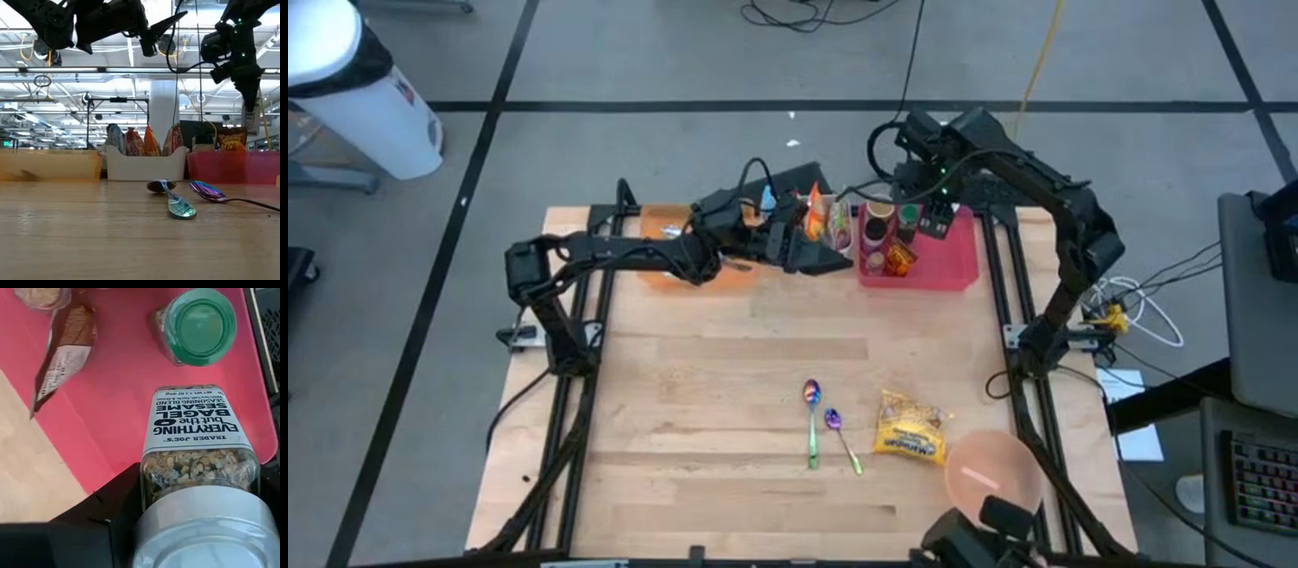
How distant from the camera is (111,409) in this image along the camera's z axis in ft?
0.907

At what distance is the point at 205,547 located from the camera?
0.206 feet

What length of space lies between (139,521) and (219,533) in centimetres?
2.4

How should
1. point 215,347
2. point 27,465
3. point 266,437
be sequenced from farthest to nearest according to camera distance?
point 27,465 > point 266,437 > point 215,347

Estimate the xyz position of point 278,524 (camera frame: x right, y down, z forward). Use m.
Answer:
(0.043, 0.030, 0.072)

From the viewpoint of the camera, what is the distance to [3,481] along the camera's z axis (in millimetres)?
308

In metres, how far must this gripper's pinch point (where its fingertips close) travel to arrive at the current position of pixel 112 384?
0.180

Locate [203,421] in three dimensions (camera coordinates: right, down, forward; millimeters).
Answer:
(26, -3, 99)

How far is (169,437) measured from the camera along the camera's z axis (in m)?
0.092

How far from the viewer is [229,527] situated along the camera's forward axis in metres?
0.061

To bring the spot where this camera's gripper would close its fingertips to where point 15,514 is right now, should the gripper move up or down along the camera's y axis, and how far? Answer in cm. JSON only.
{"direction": "down", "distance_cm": 8.8}

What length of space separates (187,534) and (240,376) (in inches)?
8.66

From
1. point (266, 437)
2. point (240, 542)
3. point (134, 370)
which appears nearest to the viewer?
point (240, 542)

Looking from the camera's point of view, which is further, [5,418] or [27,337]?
[5,418]

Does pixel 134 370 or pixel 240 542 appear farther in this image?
pixel 134 370

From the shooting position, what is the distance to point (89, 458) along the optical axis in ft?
0.948

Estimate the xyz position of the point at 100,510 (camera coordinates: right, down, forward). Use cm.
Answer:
(-1.0, 2.1, 6.6)

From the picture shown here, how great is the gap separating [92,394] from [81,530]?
231 mm

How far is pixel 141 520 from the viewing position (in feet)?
0.240

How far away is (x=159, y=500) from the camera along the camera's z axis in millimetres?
72

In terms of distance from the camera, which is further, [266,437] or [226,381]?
[226,381]

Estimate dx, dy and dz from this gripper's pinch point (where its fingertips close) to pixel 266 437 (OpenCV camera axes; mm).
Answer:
(100, -11, 126)

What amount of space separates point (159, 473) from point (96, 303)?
0.676 feet

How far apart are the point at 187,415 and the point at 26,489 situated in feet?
0.886

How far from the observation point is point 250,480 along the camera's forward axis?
0.255 feet

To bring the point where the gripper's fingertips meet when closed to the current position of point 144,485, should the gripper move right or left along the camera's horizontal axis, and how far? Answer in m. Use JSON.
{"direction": "left", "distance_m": 0.023}
